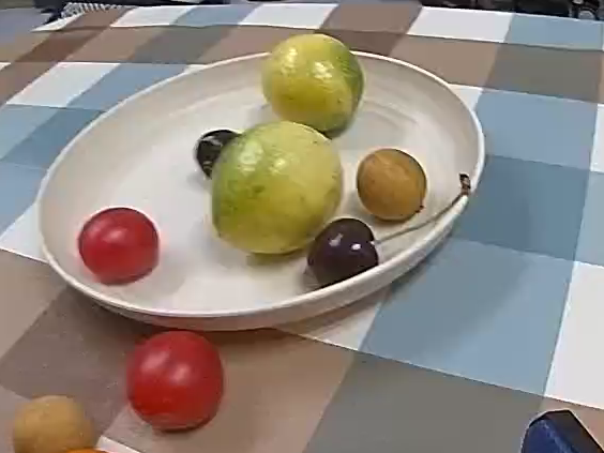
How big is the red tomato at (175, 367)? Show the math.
True span ≈ 3.1 cm
Endpoints: (175, 331), (175, 431)
Span in the image = 431 - 331 = 100 px
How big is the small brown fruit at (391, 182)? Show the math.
True span ≈ 2.8 cm
Endpoints: (391, 149), (391, 221)
Span in the image = 221 - 149 = 72 px
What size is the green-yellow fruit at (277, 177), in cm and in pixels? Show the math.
True span ≈ 4.9 cm
Endpoints: (277, 122), (277, 254)
Span in the image = 254 - 122 = 132 px
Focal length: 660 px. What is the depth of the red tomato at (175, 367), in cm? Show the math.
Distance from the camera = focal length × true span / span in the image = 660 × 3.1 / 100 = 20.5 cm
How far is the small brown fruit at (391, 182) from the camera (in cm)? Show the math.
Distance from the camera = focal length × true span / span in the image = 660 × 2.8 / 72 = 25.7 cm
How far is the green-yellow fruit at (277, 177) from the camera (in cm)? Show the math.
Distance from the camera = focal length × true span / span in the image = 660 × 4.9 / 132 = 24.5 cm
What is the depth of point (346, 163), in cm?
30.0
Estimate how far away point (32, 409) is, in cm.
19.4
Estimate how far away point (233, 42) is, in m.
0.45
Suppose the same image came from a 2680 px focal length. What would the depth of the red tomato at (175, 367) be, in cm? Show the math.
Distance from the camera = focal length × true span / span in the image = 2680 × 3.1 / 100 = 83.1 cm
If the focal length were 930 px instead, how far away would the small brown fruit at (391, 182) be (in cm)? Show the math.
Distance from the camera = focal length × true span / span in the image = 930 × 2.8 / 72 = 36.2 cm
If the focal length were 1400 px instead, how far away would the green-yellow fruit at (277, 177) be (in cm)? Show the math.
Distance from the camera = focal length × true span / span in the image = 1400 × 4.9 / 132 = 52.0 cm
